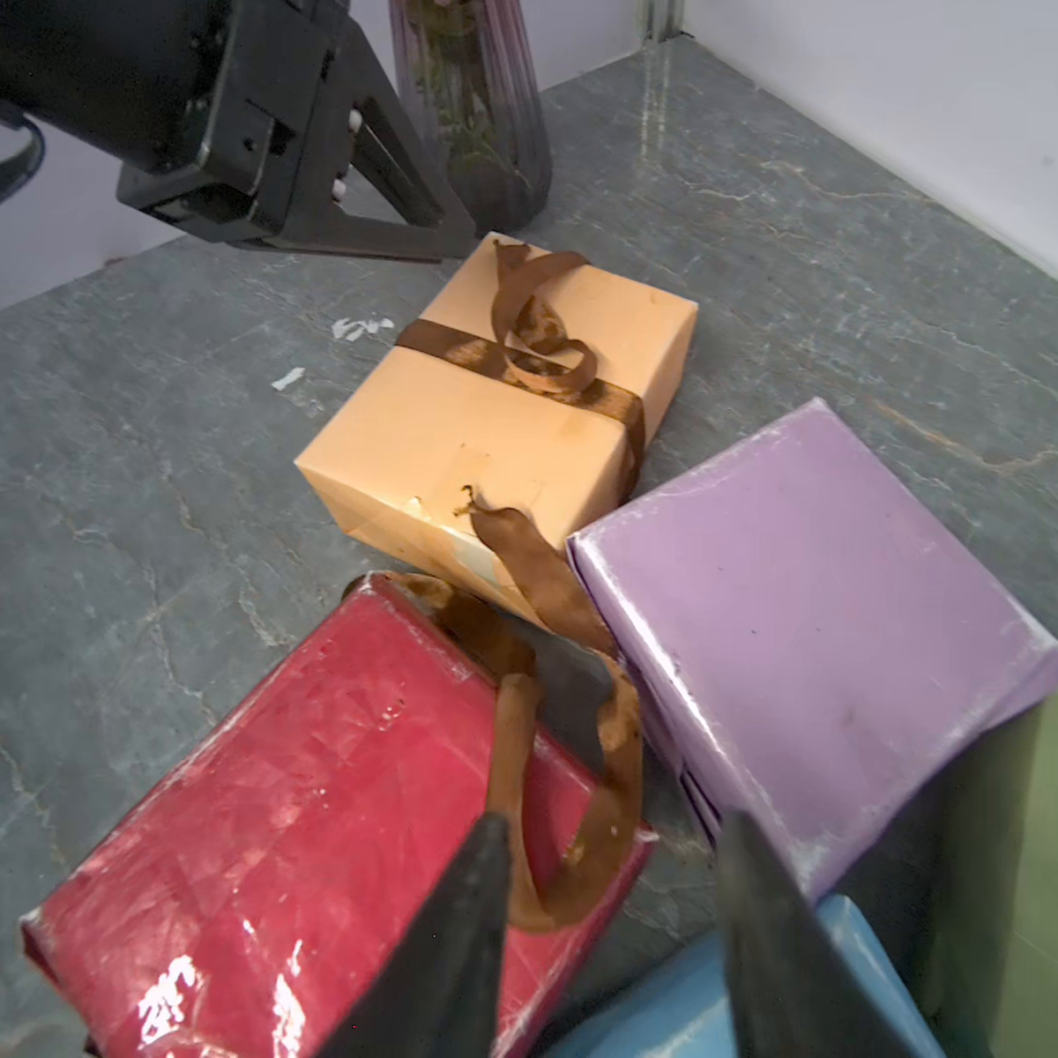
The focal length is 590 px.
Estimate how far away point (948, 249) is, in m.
0.45
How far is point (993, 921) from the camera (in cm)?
19.6
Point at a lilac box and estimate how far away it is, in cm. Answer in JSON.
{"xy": [830, 648], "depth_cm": 21.3}
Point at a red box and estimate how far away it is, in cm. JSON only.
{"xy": [230, 916], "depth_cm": 17.4}
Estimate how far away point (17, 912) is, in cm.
23.6
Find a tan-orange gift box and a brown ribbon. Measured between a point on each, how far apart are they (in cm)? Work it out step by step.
Tan-orange gift box: at (436, 431), depth ≈ 27.3 cm
Brown ribbon: at (530, 368), depth ≈ 28.5 cm
Gap across the image ≈ 5.1 cm
Depth gap = 28.5 - 27.3 = 1.2 cm
Total distance = sqrt(gap across the image^2 + depth gap^2) = sqrt(5.1^2 + 1.2^2) = 5.2 cm
